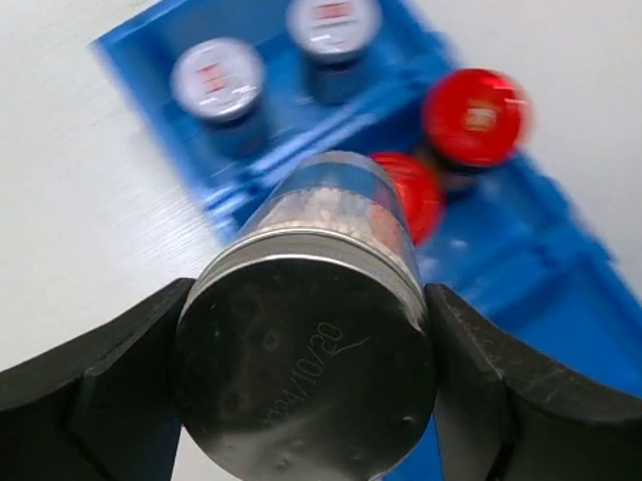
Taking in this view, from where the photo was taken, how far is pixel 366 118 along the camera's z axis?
1.283 ft

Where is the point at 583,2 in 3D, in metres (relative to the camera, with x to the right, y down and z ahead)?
(0.250, -0.227, 0.522)

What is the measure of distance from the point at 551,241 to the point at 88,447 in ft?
1.143

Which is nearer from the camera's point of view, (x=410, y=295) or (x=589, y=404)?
(x=589, y=404)

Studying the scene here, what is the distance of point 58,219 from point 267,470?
0.436 meters

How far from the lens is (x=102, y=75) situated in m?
0.516

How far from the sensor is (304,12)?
1.366 ft

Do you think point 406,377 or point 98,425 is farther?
point 406,377

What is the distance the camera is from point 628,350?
1.492 feet

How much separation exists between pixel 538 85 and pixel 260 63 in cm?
25.6

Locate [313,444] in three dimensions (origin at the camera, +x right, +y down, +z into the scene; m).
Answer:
(-0.002, 0.043, 0.120)

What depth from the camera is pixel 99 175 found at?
50.0cm

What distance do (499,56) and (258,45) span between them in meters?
0.223

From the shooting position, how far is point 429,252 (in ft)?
1.583

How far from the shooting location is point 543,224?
45.8 cm

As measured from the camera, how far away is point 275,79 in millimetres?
511

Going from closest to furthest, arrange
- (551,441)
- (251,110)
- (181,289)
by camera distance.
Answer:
(551,441) → (181,289) → (251,110)

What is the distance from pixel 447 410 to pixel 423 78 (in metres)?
0.321

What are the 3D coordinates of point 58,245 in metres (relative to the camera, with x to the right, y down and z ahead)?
(-0.228, 0.004, 0.490)

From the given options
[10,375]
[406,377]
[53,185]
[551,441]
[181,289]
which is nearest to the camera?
[551,441]

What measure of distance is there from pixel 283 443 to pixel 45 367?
0.053 m

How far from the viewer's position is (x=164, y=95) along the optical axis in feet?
1.417

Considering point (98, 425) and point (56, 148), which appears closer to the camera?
point (98, 425)
